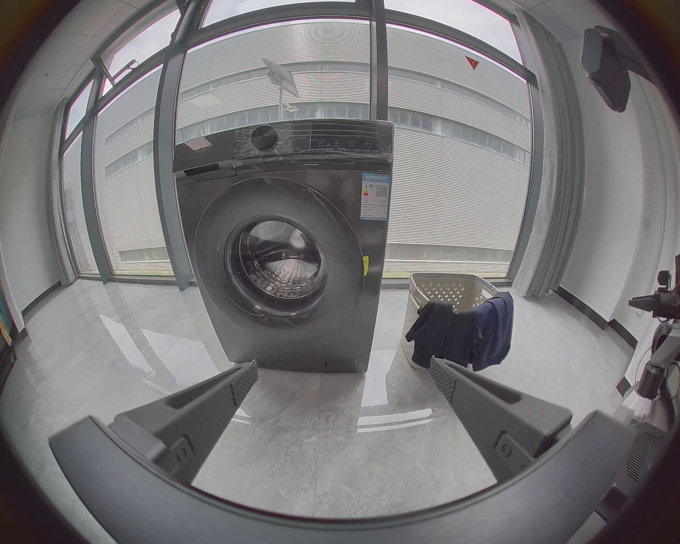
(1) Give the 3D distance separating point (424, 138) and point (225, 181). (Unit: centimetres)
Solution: That's roughly 123.6 centimetres.
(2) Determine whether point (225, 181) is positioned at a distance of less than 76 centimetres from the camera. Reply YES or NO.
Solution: YES.
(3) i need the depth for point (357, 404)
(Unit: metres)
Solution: Maybe 0.571 metres.
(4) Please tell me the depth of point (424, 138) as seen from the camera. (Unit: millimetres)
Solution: 994 millimetres.
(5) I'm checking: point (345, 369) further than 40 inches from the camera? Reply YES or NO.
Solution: NO.
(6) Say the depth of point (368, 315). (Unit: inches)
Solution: Somewhere near 21.9 inches.
